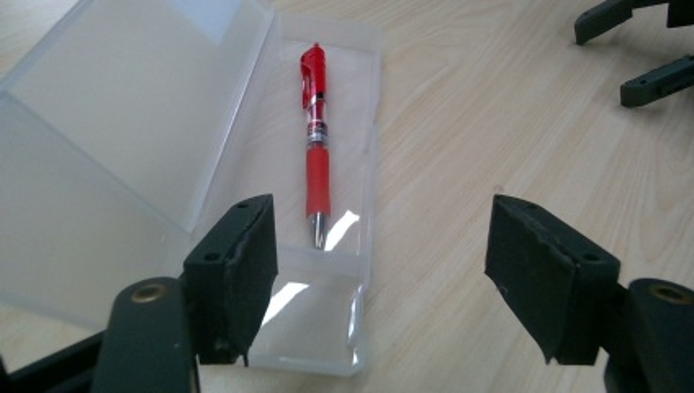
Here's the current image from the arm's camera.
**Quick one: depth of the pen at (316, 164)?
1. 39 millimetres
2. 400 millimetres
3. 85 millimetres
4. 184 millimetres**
4

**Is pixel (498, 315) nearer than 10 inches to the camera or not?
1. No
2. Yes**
2

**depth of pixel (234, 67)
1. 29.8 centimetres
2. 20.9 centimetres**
2

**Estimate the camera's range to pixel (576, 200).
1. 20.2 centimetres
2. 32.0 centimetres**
1

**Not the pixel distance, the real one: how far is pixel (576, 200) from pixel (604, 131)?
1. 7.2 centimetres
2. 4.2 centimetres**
1

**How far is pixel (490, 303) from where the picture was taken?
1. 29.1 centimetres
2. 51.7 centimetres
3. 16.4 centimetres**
3

